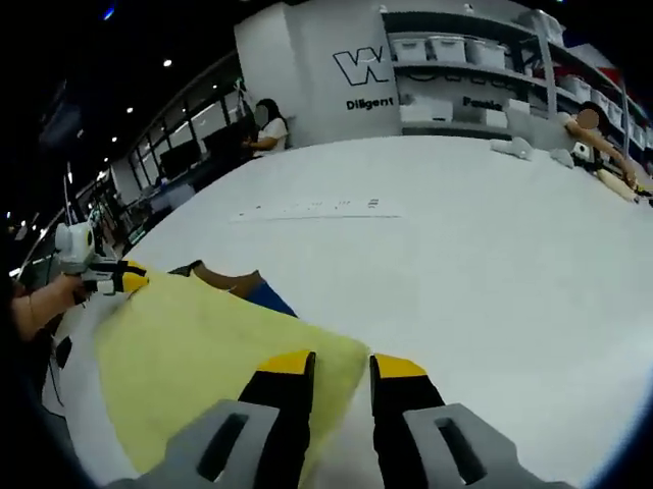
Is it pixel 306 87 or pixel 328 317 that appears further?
pixel 306 87

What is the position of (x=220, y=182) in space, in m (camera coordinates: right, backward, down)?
(-0.444, -0.695, -0.273)

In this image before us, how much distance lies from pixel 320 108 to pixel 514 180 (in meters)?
2.423

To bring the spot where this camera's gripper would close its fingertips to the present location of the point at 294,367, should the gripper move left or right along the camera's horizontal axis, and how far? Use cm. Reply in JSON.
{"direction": "left", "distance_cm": 3.1}

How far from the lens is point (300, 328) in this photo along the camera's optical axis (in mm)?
141

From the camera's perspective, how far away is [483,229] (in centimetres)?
19.6

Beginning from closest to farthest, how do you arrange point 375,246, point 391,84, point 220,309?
point 220,309
point 375,246
point 391,84

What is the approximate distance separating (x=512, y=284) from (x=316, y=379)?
0.166 meters

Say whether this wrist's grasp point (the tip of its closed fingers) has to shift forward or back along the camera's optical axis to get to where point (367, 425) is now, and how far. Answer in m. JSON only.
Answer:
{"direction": "back", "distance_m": 0.038}

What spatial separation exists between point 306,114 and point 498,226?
2.372 metres

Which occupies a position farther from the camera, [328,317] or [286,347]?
[328,317]

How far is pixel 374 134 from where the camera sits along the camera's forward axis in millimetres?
2133

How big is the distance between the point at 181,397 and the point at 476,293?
242 mm

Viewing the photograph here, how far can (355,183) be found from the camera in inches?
13.91

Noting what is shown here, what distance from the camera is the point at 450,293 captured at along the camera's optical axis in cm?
14.7

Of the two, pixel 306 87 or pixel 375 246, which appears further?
pixel 306 87

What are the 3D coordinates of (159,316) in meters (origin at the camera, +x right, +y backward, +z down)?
(-0.206, -0.177, 0.071)

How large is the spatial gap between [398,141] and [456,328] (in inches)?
26.03

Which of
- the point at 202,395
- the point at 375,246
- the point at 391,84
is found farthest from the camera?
the point at 391,84

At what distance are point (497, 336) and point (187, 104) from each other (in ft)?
15.938

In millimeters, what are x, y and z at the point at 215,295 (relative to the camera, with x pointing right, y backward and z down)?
(-119, -183, 40)

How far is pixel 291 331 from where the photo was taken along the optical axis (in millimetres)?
141

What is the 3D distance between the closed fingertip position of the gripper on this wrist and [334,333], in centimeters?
1.7

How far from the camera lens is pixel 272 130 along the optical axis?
173.3 centimetres

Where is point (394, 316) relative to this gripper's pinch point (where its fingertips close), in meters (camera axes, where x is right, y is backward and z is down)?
(0.028, -0.016, -0.012)

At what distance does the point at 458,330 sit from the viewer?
0.122m

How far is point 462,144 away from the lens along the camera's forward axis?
0.515 metres
